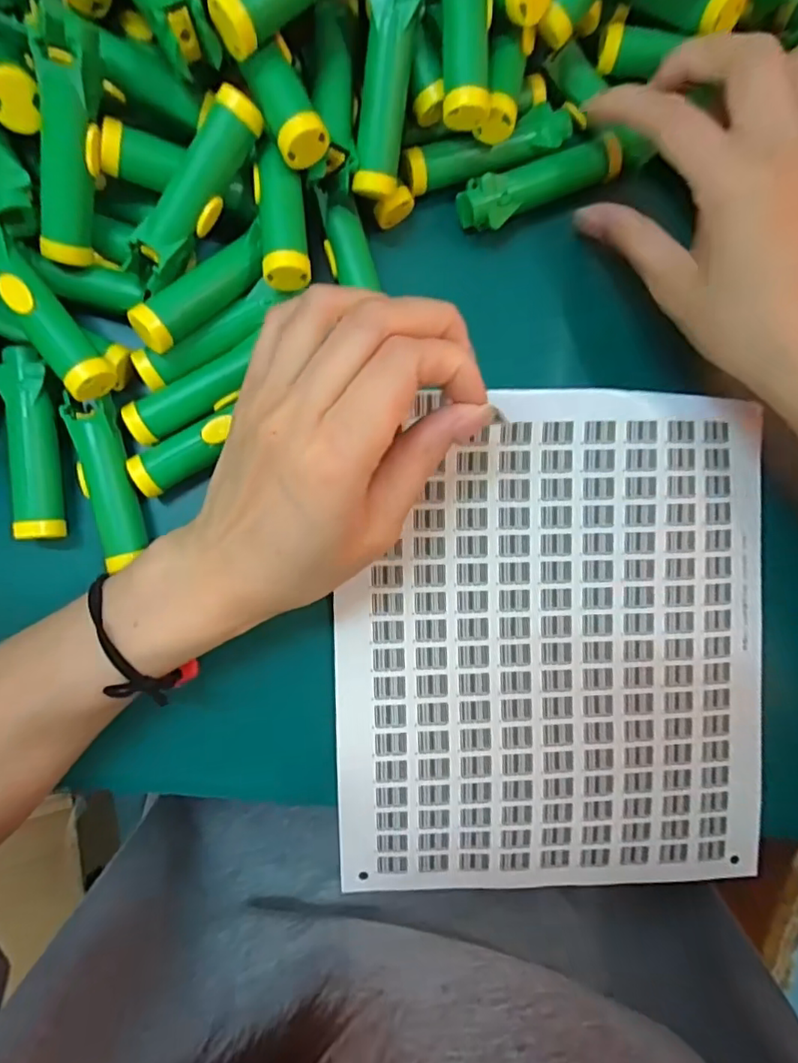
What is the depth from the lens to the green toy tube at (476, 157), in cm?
27.2
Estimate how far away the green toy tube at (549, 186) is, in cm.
27.2
